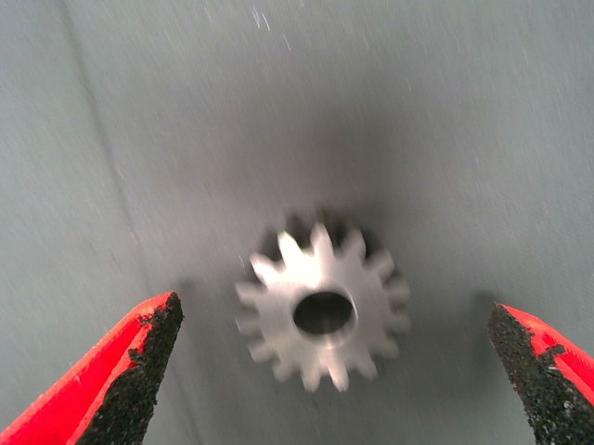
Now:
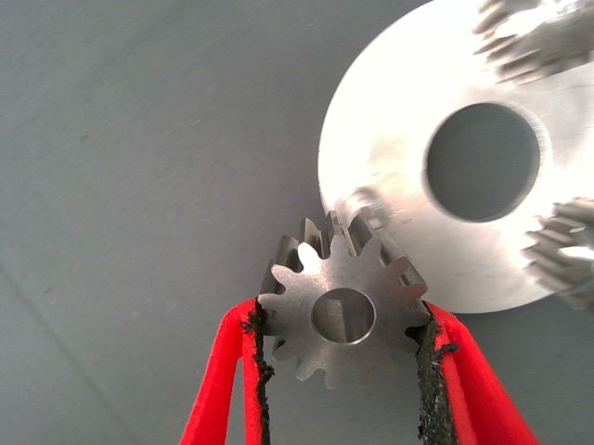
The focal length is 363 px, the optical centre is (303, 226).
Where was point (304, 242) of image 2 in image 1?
moved
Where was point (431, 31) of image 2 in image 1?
out of view
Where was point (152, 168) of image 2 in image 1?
out of view
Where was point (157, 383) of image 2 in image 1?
[242, 166]
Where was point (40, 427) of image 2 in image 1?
out of view
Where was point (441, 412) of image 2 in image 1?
on the gripper
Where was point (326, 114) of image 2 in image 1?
out of view
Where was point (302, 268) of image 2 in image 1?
moved
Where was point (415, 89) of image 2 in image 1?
out of view
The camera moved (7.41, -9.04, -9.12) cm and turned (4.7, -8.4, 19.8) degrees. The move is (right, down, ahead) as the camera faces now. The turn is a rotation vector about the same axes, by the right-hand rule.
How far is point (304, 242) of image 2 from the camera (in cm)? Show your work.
Same point in image 1: it moved, so can't triangulate
Depth by eye ≈ 8.4 cm
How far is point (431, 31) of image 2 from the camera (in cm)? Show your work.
Same point in image 1: out of view, so can't triangulate
Depth by eye ≈ 14.9 cm
